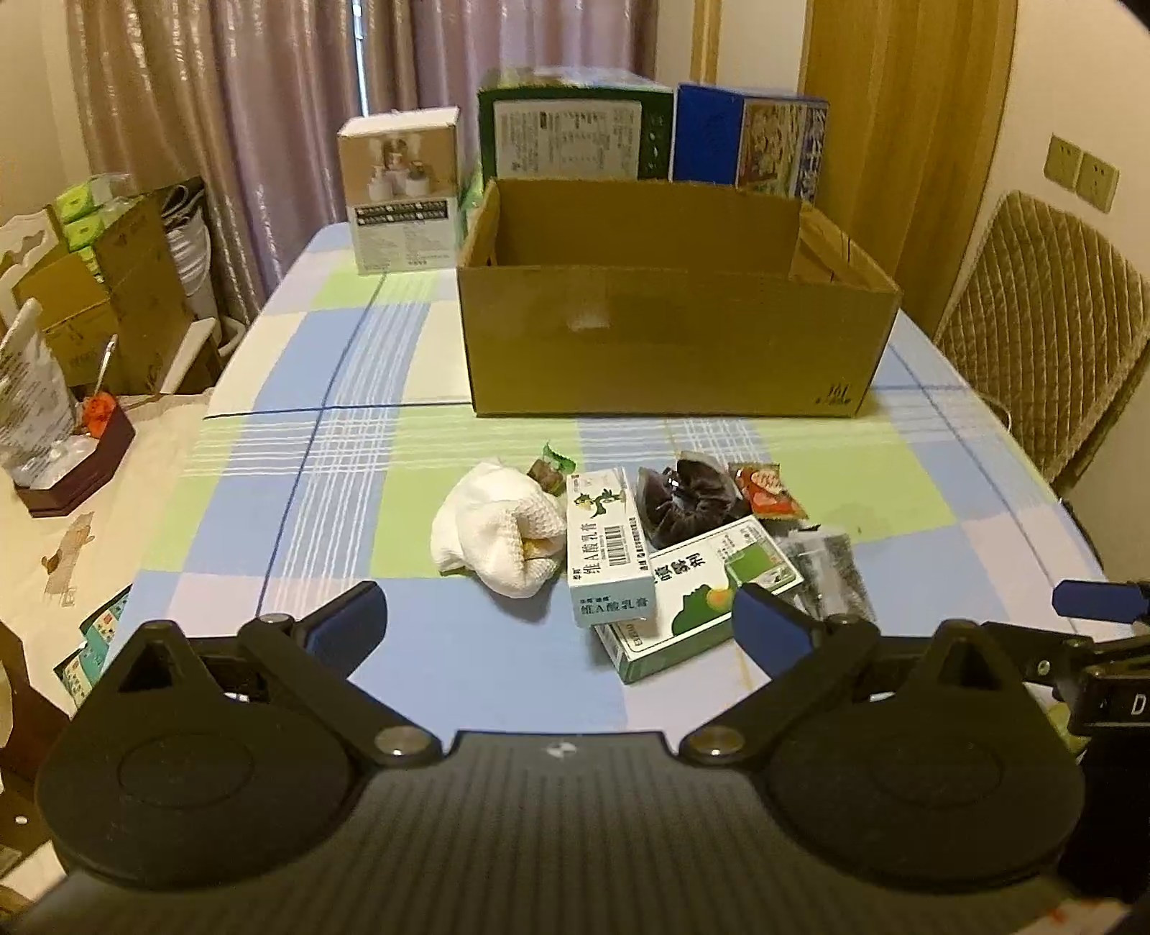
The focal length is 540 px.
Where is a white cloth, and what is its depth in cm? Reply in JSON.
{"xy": [496, 536], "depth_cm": 28.1}
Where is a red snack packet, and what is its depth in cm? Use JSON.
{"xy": [765, 493], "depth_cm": 34.4}
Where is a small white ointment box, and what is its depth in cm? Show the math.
Location: (607, 554)
Endpoints: (568, 557), (645, 546)
Size in the image = √((645 − 568)² + (557 − 546)²) = 78 px
True size ≈ 3.8 cm
Depth = focal length × true size / size in the image = 540 × 3.8 / 78 = 26.3 cm
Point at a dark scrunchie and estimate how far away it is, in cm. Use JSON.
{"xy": [686, 500], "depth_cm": 33.4}
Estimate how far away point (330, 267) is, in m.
0.630
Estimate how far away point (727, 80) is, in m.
0.853
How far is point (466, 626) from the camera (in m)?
0.296
